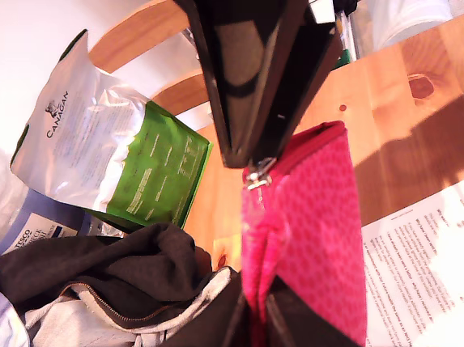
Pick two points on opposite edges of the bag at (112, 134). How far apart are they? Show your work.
True span ≈ 24.4 cm
Edge pixels: (37, 100), (202, 174)
Span in the image = √((202 - 37)² + (174 - 100)²) = 181 px
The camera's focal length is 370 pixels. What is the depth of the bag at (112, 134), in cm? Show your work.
Depth = focal length · true span / span in the image = 370 · 24.4 / 181 = 49.9 cm
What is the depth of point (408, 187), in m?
0.386
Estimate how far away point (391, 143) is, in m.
0.419
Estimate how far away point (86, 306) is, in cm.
43.2
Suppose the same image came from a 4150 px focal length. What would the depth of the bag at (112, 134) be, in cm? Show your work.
Depth = focal length · true span / span in the image = 4150 · 24.4 / 181 = 559.4 cm
